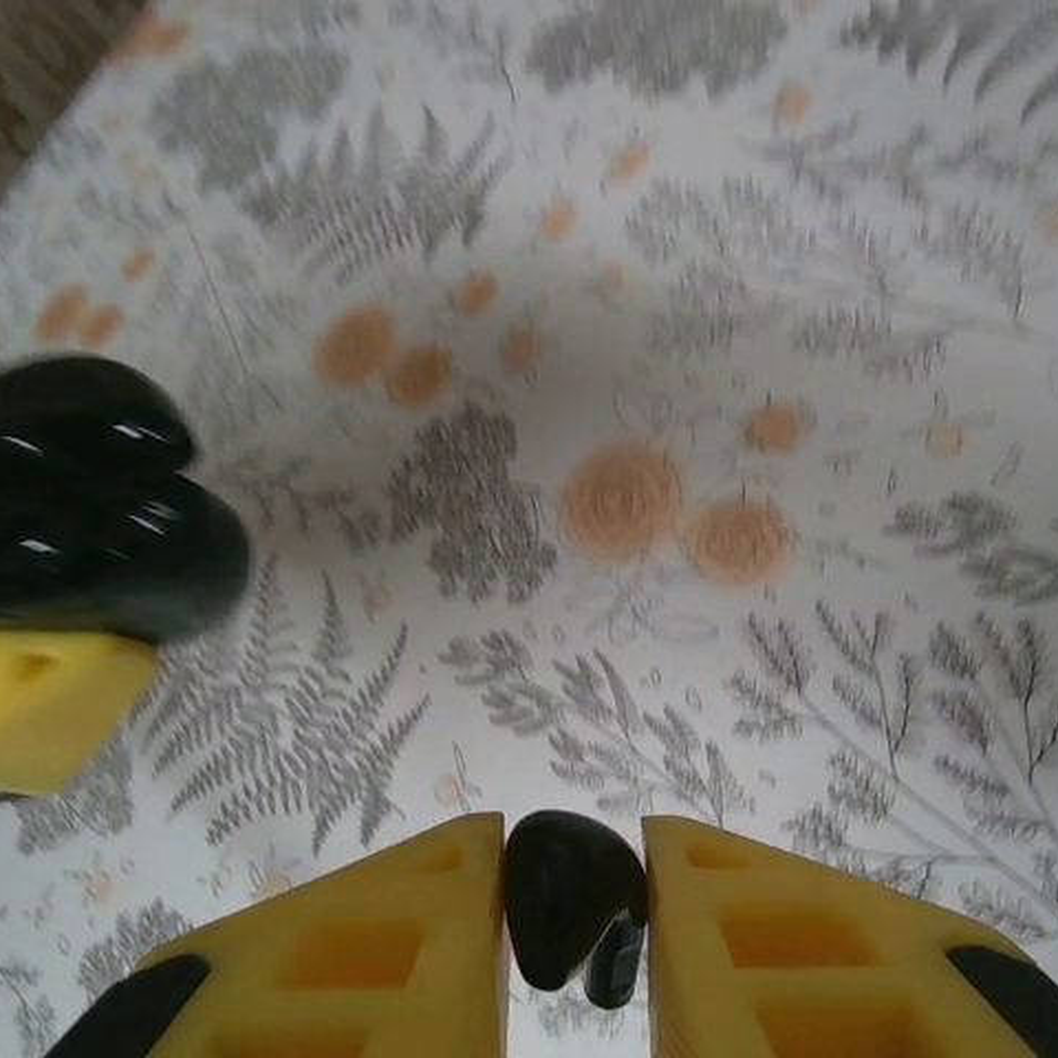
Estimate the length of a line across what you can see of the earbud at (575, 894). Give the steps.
Physical size ≈ 1.5 cm
Edges: (575, 814), (575, 975)
Size in pixels = 975 - 814 = 161 px
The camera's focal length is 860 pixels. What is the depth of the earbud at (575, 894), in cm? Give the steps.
Depth = focal length · physical size / size in pixels = 860 · 1.5 / 161 = 8.0 cm
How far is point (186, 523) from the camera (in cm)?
13.4
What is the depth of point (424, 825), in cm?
26.2
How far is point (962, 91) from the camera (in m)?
0.28
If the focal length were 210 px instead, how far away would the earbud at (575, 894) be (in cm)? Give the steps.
Depth = focal length · physical size / size in pixels = 210 · 1.5 / 161 = 2.0 cm
